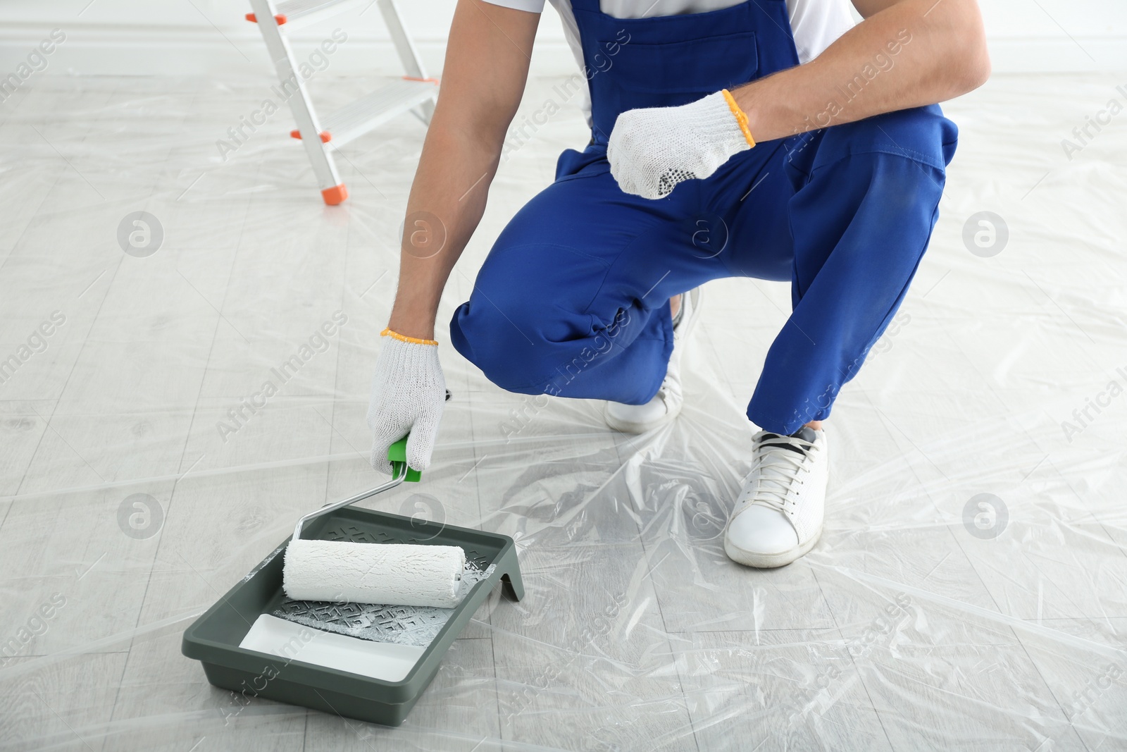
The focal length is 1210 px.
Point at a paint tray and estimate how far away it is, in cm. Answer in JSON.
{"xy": [324, 679], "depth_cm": 125.7}
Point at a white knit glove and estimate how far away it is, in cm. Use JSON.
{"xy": [675, 143], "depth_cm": 131.2}
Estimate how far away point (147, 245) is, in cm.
229.1
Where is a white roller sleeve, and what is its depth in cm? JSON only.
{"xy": [372, 571], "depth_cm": 135.5}
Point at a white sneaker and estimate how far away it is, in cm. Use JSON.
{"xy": [668, 385], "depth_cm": 178.8}
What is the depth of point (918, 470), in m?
1.679
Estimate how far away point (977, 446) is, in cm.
172.6
